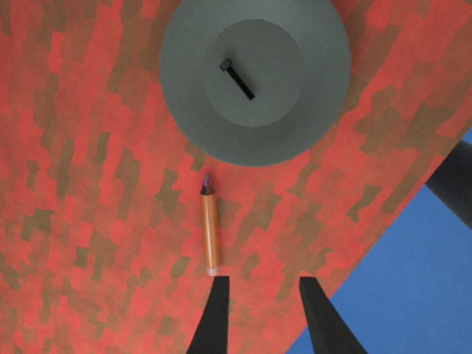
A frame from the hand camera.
Do I correct left or right to get aligned with the bolt? Reply in plain English.
Left, judging by the image.

Is it the spot at pixel (x=192, y=70) or the spot at pixel (x=158, y=252) that's closer to the gripper fingers? Reply in plain English.
Closest is the spot at pixel (x=192, y=70).

how far up or down should you move the gripper, in its own frame, to line up on the bolt (cm)? Roughly is fine. Reply in plain English.
Should be 7 cm up.

